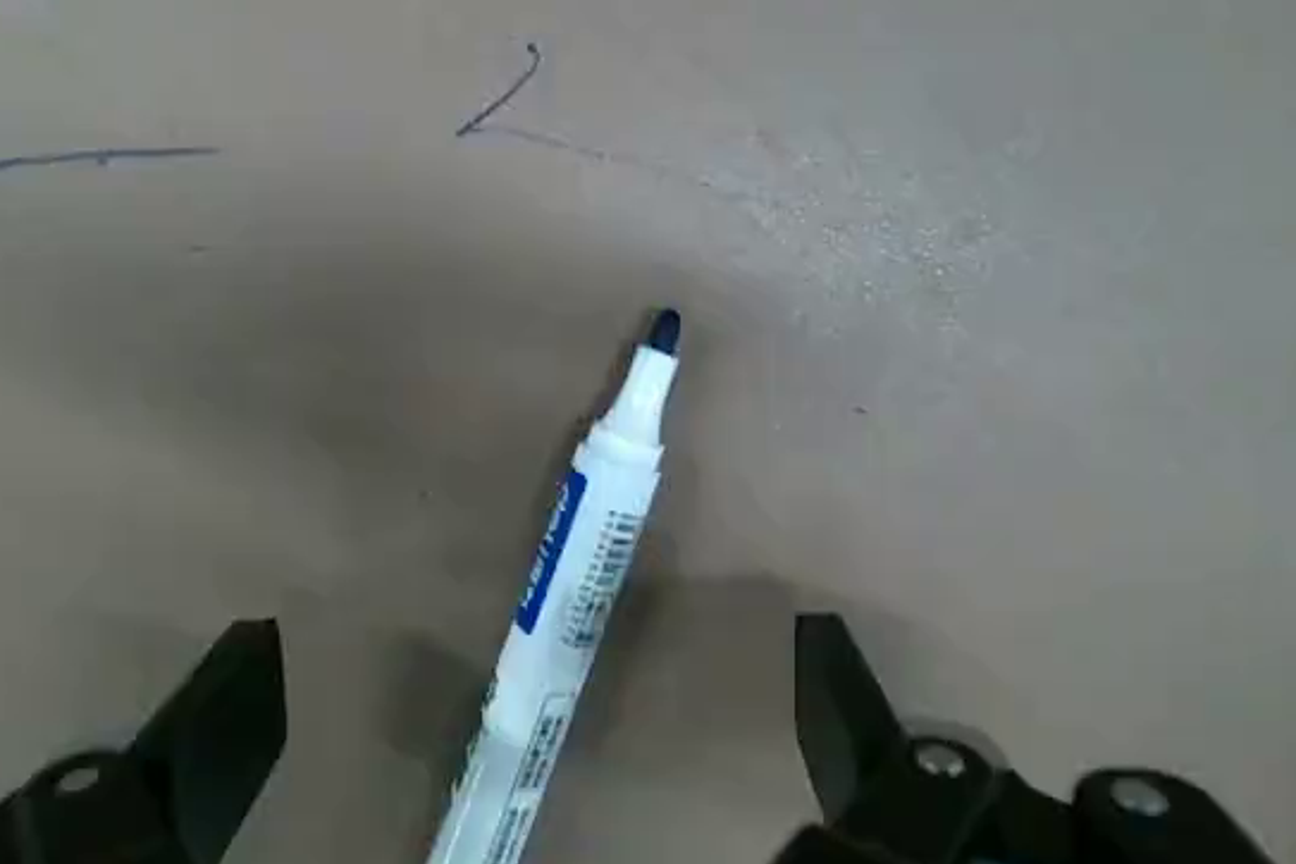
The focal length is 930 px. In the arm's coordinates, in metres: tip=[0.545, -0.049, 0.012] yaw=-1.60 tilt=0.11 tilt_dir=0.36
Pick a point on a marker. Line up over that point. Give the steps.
Marker: at (569, 562)
Where the gripper would land: (546, 628)
Gap right in the image ≈ 0.004 m
Gap up in the image ≈ 0.011 m
Image right, in the arm's axes = (cos(yaw), sin(yaw)) = (cos(-1.60), sin(-1.60)) = (-0.029, -1.000)
Image up, in the arm's axes = (-sin(yaw), cos(yaw)) = (1.000, -0.029)
Move = gap right · image right + gap up · image up = 0.004 · (-0.029, -1.000) + 0.011 · (1.000, -0.029) = (0.011, -0.004) m
Goal = tip + move = (0.545, -0.049) + (0.011, -0.004) = (0.556, -0.053) m
Length of the move = √(0.011² + (-0.004)²) = 0.012 m
Lined up before moving (within 0.02 m)? 0.012 < 0.02, so yes
